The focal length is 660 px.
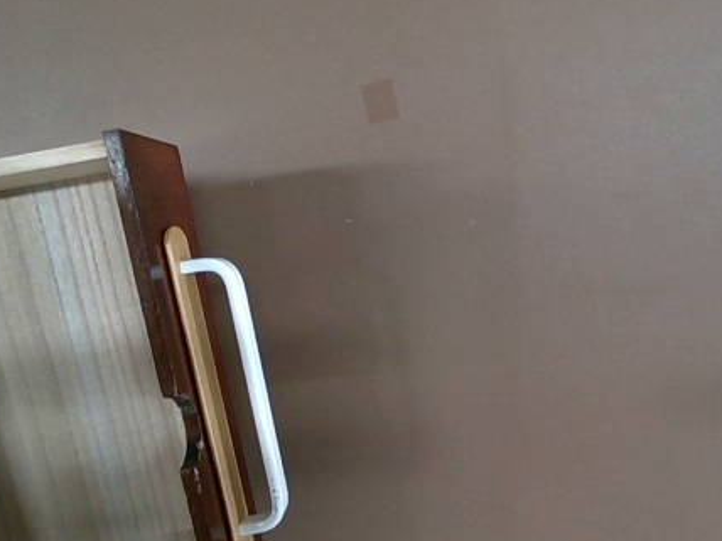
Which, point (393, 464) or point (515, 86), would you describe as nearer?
point (515, 86)

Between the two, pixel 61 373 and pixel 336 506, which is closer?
pixel 61 373

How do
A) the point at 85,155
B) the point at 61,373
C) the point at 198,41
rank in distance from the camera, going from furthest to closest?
the point at 198,41 > the point at 61,373 > the point at 85,155

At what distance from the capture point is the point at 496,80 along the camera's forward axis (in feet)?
1.592

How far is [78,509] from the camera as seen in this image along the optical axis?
41.7cm

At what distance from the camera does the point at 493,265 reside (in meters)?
0.500

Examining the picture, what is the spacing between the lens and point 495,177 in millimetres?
493

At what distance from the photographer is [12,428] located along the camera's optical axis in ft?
1.359

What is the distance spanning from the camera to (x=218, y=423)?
0.391 meters

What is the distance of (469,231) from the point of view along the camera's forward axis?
19.68 inches

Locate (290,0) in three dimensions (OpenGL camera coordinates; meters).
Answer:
(-0.050, 0.196, -0.500)

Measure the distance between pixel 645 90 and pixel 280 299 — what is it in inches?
12.44

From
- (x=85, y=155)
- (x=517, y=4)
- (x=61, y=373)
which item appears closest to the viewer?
(x=85, y=155)

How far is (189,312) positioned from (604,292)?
30.6cm

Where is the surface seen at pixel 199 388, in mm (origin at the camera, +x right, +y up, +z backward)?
(-89, -67, -370)

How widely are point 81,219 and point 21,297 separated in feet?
0.207

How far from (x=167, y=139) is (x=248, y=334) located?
21.3cm

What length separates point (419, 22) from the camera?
489mm

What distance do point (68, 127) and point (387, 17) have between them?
0.259m

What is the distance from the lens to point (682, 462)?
1.629 feet

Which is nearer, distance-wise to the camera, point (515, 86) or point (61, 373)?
point (61, 373)

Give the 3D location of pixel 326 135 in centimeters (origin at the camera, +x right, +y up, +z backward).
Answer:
(-2.5, 10.1, -50.7)
